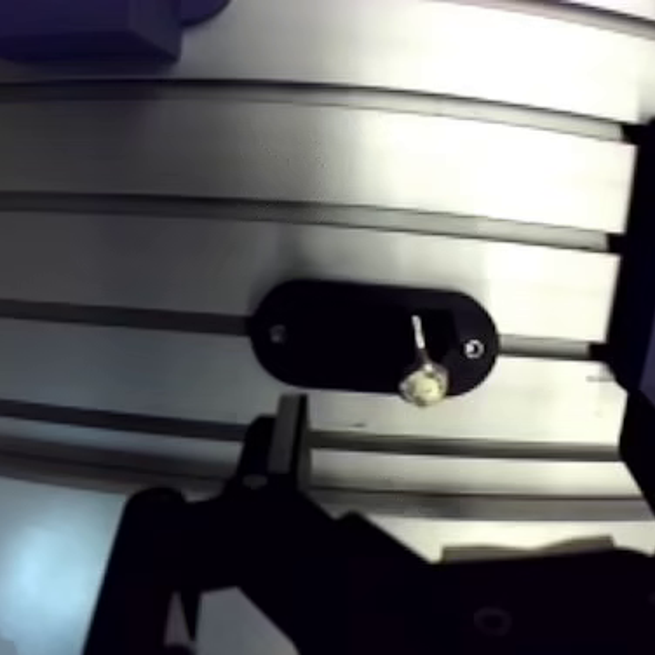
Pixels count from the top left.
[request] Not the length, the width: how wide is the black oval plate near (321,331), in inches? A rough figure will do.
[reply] approx. 2 inches
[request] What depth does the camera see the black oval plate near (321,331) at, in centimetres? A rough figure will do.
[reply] approx. 28 centimetres
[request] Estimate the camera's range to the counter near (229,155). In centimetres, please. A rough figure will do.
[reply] approx. 27 centimetres
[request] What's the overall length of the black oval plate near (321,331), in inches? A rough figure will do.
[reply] approx. 4 inches
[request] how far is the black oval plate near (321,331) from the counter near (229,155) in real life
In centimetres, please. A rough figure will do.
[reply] approx. 8 centimetres
